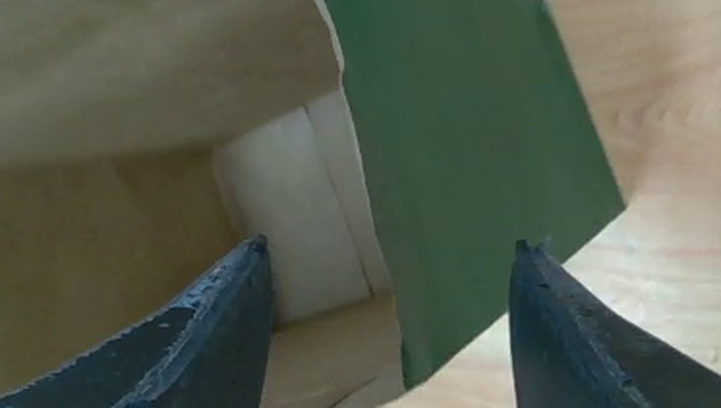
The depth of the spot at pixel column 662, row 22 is 370 mm.
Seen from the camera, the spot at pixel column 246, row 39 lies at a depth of 289 mm.
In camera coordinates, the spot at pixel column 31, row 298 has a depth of 325 mm.
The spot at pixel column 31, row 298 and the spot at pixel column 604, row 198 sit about 237 mm from each other.
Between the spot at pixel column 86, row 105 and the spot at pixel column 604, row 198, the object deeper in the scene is the spot at pixel column 604, row 198.
